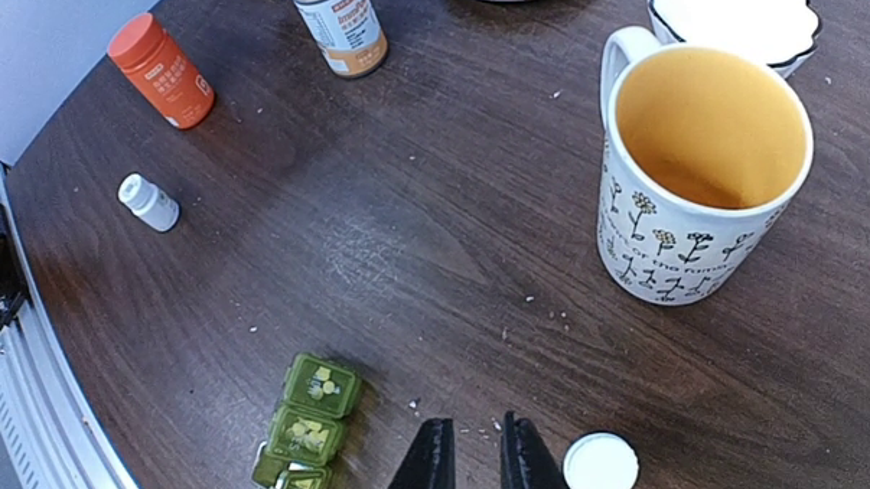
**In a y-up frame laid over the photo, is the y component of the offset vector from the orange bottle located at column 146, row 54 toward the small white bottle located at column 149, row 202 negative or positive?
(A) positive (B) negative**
(B)

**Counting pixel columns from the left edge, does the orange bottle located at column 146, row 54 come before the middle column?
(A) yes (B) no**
(A)

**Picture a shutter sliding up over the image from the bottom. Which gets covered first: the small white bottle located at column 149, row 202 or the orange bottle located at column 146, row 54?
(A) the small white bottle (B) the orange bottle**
(A)

